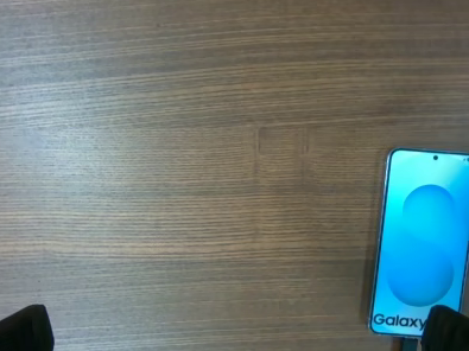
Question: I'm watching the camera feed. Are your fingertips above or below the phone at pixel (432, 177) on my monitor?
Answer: In the image, the fingertips are below the phone at pixel (432, 177).

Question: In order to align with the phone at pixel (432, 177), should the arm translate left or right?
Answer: Right, as far as I can tell.

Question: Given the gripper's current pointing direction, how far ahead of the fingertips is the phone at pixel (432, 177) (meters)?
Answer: Still 0.191 m.

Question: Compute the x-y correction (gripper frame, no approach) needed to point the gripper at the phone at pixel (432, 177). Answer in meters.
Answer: Shift 0.143 m right and 0.045 m down.

